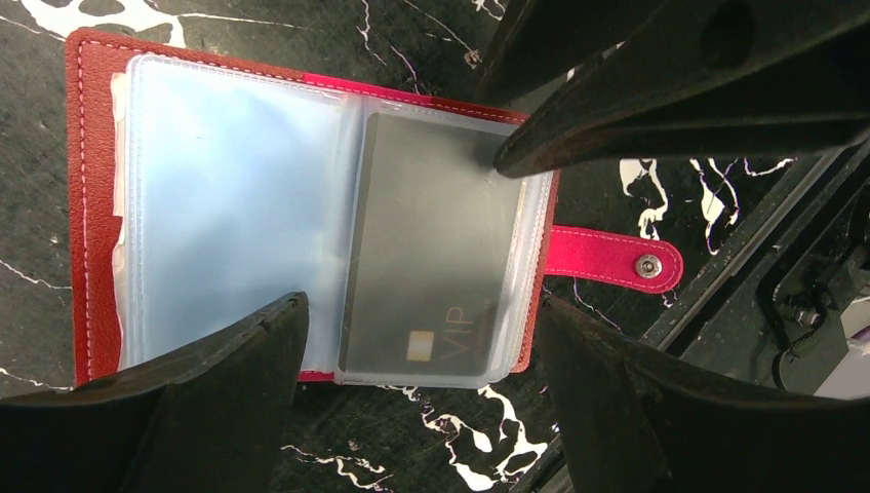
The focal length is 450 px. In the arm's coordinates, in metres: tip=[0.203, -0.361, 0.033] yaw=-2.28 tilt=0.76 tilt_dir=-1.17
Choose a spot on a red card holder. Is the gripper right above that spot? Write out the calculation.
Red card holder: at (92, 206)
Where the gripper would land: (419, 303)
Offset right in the picture ≈ -0.090 m
Offset up in the picture ≈ 0.035 m
Picture right, in the arm's axes = (cos(yaw), sin(yaw)) = (cos(-2.28), sin(-2.28)) = (-0.651, -0.759)
Picture up, in the arm's axes = (-sin(yaw), cos(yaw)) = (0.759, -0.651)
Move = offset right × picture right + offset up × picture up = -0.090 × (-0.651, -0.759) + 0.035 × (0.759, -0.651) = (0.085, 0.046) m
New position = tip + move = (0.203, -0.361) + (0.085, 0.046) = (0.288, -0.315) m
Length of the move = √(0.085² + 0.046²) = 0.097 m
Lined up (within 0.02 m)? 0.097 ≥ 0.02, so no
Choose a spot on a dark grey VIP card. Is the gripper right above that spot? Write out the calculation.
Dark grey VIP card: at (430, 257)
Where the gripper would land: (419, 303)
Offset right in the picture ≈ 0.004 m
Offset up in the picture ≈ 0.015 m
Picture right, in the arm's axes = (cos(yaw), sin(yaw)) = (cos(-2.28), sin(-2.28)) = (-0.651, -0.759)
Picture up, in the arm's axes = (-sin(yaw), cos(yaw)) = (0.759, -0.651)
Move = offset right × picture right + offset up × picture up = 0.004 × (-0.651, -0.759) + 0.015 × (0.759, -0.651) = (0.009, -0.013) m
New position = tip + move = (0.203, -0.361) + (0.009, -0.013) = (0.212, -0.374) m
Length of the move = √(0.009² + (-0.013)²) = 0.016 m
Lined up (within 0.02 m)? 0.016 < 0.02, so yes
